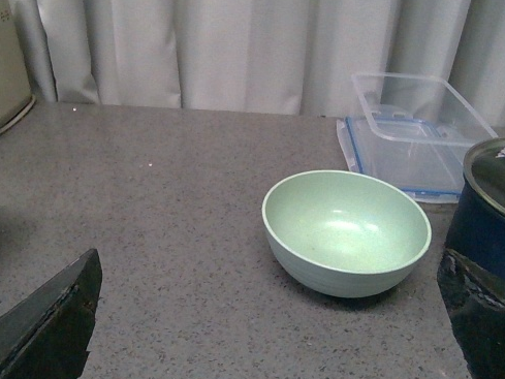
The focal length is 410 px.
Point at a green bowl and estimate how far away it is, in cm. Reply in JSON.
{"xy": [349, 234], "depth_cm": 39.5}
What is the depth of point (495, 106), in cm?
63.5
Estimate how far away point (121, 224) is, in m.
0.424
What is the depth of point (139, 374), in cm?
28.2
